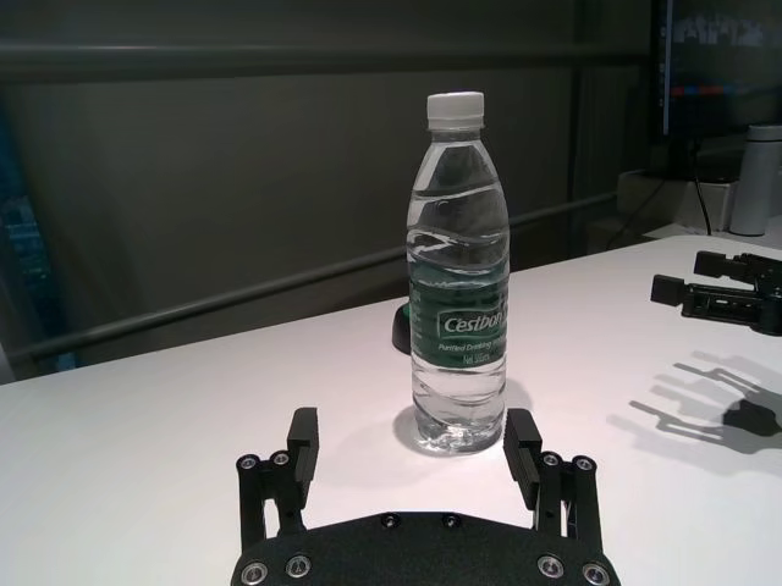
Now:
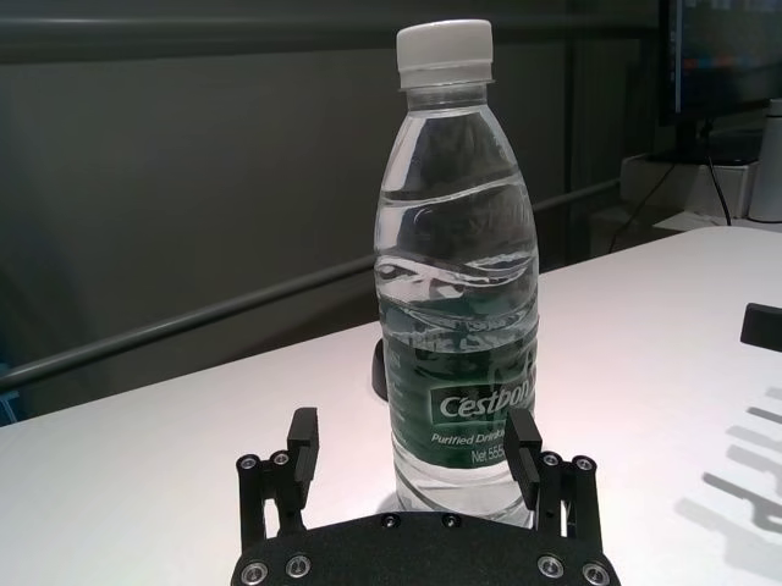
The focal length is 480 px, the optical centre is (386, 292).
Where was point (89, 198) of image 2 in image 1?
[148, 190]
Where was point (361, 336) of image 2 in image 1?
[384, 308]
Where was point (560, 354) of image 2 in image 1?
[540, 326]
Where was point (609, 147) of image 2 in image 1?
[610, 161]
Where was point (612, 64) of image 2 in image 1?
[615, 85]
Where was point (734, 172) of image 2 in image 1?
[717, 189]
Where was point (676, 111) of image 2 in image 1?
[664, 133]
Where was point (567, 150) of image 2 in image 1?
[570, 164]
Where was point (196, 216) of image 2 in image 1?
[235, 210]
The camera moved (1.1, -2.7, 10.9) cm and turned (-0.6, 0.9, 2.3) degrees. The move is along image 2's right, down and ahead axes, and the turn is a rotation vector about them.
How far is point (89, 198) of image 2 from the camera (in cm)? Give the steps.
Same point in image 1: (148, 190)
Lens distortion: small
Corrected for the turn = (148, 190) rotated by (0.6, -0.9, -2.3) degrees = (134, 194)
Disparity in x = 134 - 89 = 45 px
Pixels from centre = 134 - 386 = -252 px
Depth = (focal length · move right - pixels from centre · move ahead) / disparity = (480 · 1.1 - (-252) · 10.9) / 45 = (528 - (-2746.8)) / 45 = 3274.8 / 45 = 72.8 cm
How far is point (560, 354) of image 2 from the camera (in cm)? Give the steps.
Same point in image 1: (540, 326)
Lens distortion: small
Corrected for the turn = (540, 326) rotated by (0.6, -0.9, -2.3) degrees = (533, 315)
Disparity in y = 315 - 354 = -39 px
Pixels from centre = 315 - 292 = 23 px
Depth = (focal length · move down - pixels from centre · move ahead) / disparity = (480 · (-2.7) - 23 · 10.9) / (-39) = (-1296 - 250.7) / (-39) = -1546.7 / (-39) = 39.7 cm
